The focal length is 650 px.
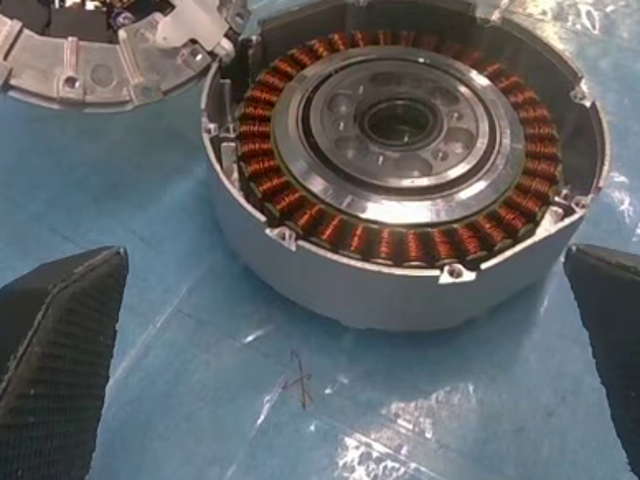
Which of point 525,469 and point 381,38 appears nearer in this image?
point 525,469

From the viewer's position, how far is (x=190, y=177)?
17.6cm

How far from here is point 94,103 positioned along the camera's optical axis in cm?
14.0

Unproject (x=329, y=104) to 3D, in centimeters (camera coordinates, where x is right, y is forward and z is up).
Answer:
(0.2, 15.7, 3.3)

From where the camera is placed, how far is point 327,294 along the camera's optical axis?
0.14m

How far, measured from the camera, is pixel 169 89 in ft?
0.49

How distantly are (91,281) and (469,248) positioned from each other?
80 millimetres

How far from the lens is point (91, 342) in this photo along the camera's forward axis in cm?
8.8

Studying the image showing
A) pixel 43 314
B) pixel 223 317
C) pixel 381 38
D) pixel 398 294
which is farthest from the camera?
pixel 381 38

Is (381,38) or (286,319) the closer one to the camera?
(286,319)

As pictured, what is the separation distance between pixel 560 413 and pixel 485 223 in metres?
0.04

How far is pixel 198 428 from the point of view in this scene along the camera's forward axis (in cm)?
13.7

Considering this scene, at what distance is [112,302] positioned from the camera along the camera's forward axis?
0.10 m

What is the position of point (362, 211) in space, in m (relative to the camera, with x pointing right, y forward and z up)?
(0.009, 0.141, 0.006)

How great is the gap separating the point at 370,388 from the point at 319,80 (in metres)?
0.08

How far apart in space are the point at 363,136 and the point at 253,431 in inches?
2.78

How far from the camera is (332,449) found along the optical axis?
0.14m

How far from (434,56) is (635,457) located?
110 millimetres

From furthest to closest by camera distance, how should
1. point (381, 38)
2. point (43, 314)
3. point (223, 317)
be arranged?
point (381, 38) > point (223, 317) > point (43, 314)

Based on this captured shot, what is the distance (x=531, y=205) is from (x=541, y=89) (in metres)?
0.04

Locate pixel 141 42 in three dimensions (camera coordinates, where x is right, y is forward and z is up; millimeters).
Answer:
(-42, 149, 47)

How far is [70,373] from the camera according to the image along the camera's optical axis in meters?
0.08

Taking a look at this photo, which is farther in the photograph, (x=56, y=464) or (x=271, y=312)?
(x=271, y=312)
